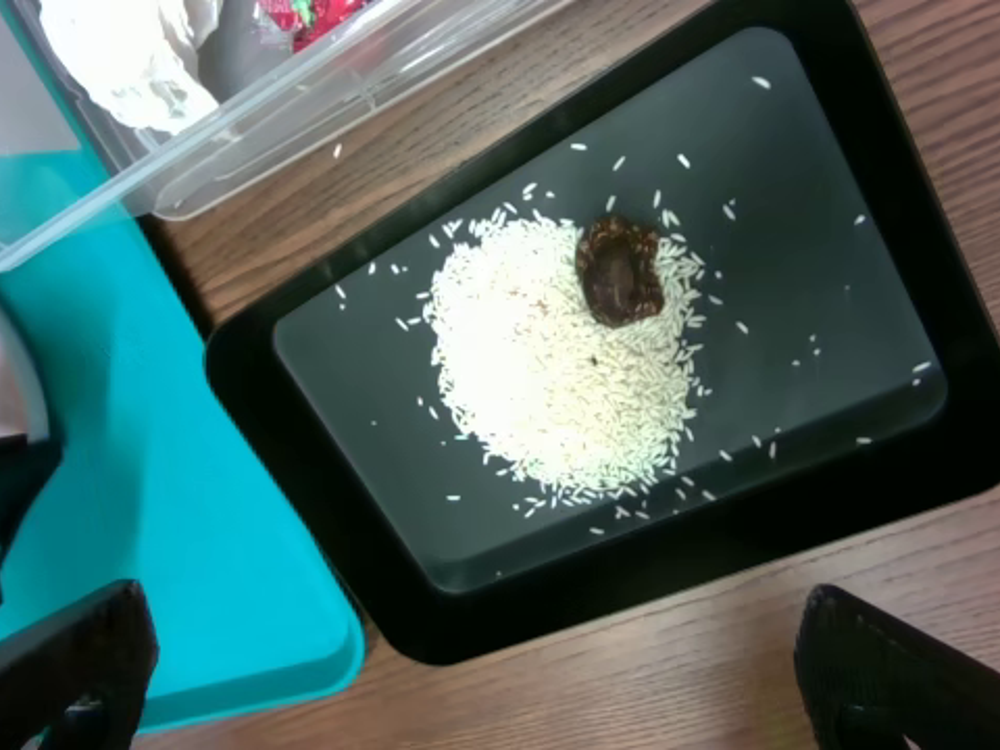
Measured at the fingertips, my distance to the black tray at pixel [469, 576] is 25.7 cm.
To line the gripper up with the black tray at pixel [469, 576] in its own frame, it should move 0.2 cm left and 16.5 cm down.
